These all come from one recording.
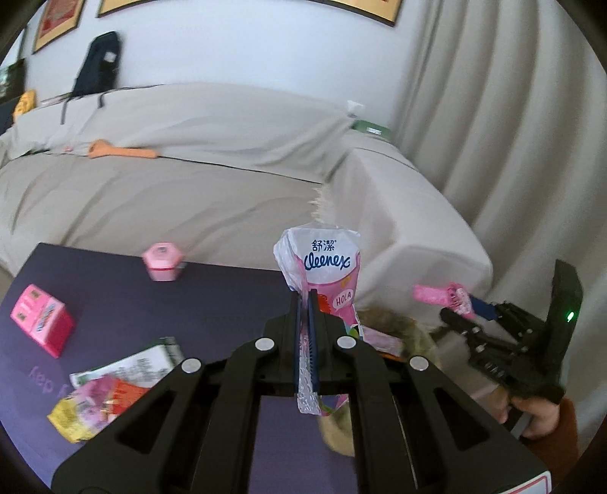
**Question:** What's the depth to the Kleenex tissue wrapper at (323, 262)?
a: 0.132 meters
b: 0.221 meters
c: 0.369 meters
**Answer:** a: 0.132 meters

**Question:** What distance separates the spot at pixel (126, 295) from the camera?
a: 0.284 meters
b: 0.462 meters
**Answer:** a: 0.284 meters

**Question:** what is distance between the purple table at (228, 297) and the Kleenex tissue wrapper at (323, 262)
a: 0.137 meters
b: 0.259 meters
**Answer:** b: 0.259 meters

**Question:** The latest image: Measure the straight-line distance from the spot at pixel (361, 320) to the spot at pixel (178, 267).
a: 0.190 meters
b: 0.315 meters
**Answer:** b: 0.315 meters

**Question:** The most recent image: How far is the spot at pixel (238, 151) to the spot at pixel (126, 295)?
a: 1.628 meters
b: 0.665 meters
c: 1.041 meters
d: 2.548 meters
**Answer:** b: 0.665 meters

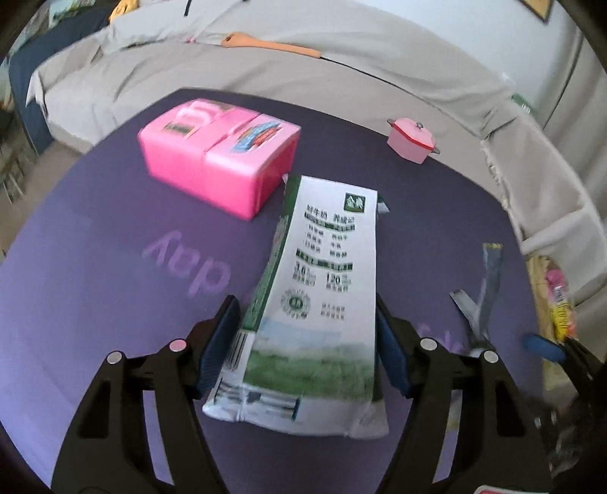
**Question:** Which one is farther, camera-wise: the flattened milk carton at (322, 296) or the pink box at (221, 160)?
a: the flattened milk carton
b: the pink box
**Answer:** b: the pink box

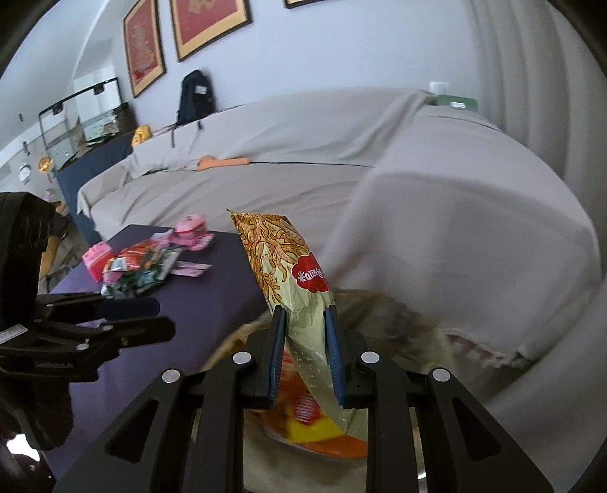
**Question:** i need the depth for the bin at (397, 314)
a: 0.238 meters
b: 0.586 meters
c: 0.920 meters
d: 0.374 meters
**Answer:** a: 0.238 meters

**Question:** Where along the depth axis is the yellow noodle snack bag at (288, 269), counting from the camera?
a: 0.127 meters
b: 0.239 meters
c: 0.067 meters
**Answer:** a: 0.127 meters

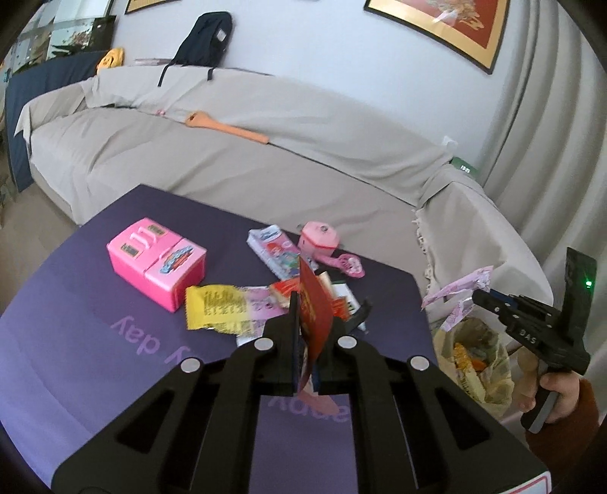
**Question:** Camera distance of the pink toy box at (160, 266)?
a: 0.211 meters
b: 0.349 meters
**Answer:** a: 0.211 meters

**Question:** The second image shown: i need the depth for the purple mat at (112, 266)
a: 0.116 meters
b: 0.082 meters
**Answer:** a: 0.116 meters

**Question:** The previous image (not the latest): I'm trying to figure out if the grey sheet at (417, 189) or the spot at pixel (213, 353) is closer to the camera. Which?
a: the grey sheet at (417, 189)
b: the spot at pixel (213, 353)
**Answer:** a: the grey sheet at (417, 189)

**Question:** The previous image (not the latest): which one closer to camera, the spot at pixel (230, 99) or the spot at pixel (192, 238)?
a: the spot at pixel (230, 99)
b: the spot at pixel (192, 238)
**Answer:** b: the spot at pixel (192, 238)

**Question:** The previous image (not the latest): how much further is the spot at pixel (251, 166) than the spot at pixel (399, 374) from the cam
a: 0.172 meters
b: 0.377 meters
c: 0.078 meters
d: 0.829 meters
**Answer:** d: 0.829 meters

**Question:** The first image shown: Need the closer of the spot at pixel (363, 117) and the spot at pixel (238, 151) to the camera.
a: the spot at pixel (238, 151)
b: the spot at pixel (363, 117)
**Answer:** a: the spot at pixel (238, 151)

